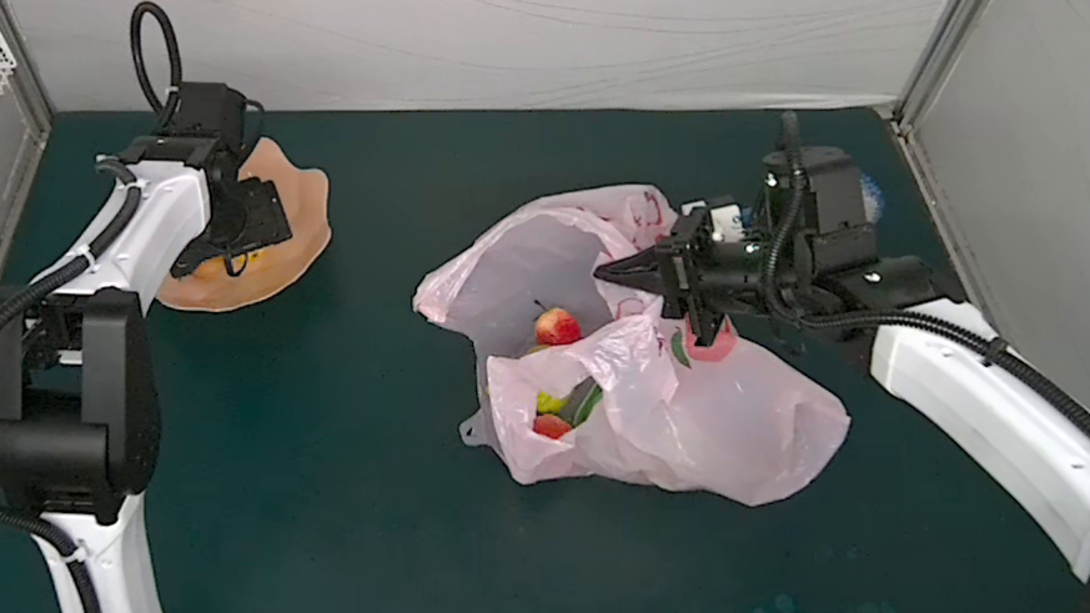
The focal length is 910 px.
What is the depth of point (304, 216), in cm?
109.4
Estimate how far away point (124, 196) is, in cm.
65.9
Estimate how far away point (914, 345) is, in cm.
56.7
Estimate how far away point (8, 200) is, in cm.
119.7
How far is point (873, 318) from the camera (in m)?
0.586
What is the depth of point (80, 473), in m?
0.533
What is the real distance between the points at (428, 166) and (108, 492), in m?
0.610
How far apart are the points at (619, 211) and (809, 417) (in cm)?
25.2
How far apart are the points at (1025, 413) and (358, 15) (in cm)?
84.3
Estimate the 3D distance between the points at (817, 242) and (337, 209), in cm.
57.8
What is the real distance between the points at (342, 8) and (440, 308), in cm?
44.9
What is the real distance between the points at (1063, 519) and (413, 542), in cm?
56.0
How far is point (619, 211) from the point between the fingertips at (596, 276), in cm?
9.1
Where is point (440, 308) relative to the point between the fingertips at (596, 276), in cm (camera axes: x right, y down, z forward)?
-13.8, 3.8, 7.3
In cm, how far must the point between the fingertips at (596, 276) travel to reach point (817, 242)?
20.7
